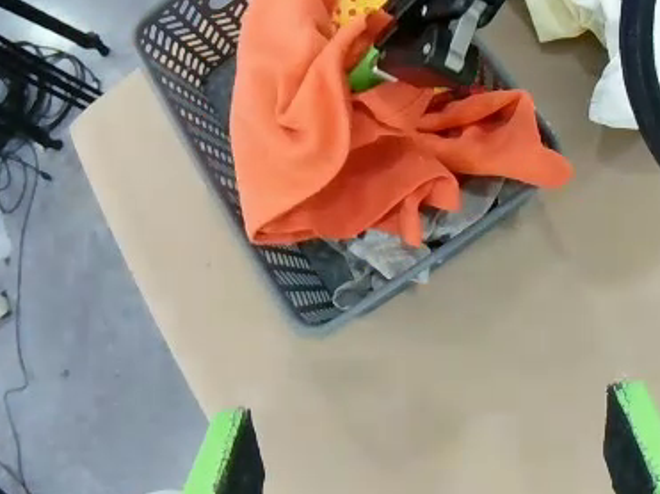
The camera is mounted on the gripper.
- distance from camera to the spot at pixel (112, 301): 62.9 inches
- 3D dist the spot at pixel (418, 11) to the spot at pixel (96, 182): 17.7 inches
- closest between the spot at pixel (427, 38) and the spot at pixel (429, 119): the spot at pixel (427, 38)
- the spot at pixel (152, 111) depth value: 24.8 inches
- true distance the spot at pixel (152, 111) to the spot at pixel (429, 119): 13.4 inches
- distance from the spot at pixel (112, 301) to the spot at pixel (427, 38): 57.5 inches
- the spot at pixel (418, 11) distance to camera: 11.5 inches
